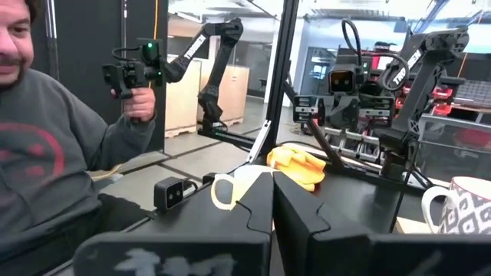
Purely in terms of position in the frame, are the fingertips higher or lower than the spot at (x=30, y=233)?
In the frame, the fingertips appear higher than the spot at (x=30, y=233).
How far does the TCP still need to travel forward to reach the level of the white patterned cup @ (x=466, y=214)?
The forward distance from the fingertips along the gripper's pointing direction to the white patterned cup @ (x=466, y=214) is 14.0 centimeters.
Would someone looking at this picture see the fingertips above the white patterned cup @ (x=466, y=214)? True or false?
True.
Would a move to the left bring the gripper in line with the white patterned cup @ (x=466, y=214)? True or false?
False
